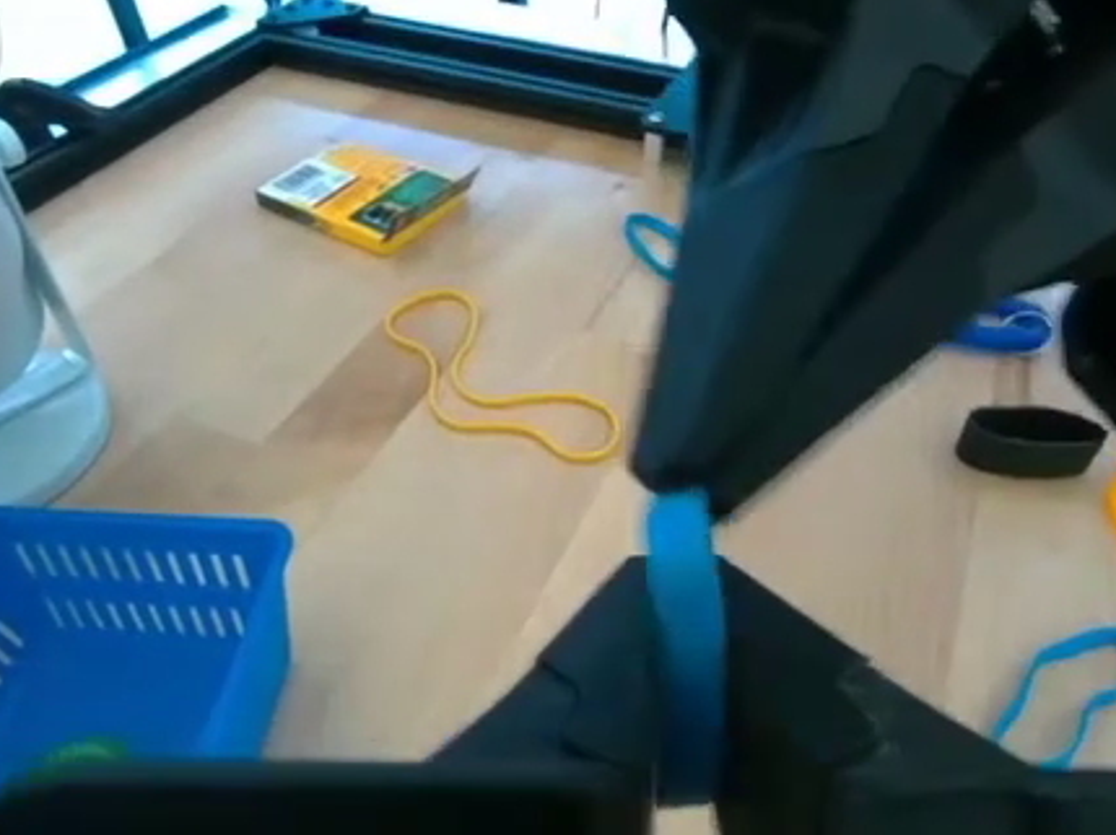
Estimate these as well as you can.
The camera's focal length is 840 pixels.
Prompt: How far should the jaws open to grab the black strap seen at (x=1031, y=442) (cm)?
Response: approx. 3.0 centimetres

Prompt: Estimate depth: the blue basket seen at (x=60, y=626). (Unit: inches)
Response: approx. 11.2 inches

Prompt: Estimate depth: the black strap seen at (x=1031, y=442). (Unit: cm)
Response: approx. 33.7 centimetres

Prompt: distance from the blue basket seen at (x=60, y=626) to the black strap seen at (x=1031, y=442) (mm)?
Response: approx. 368 millimetres

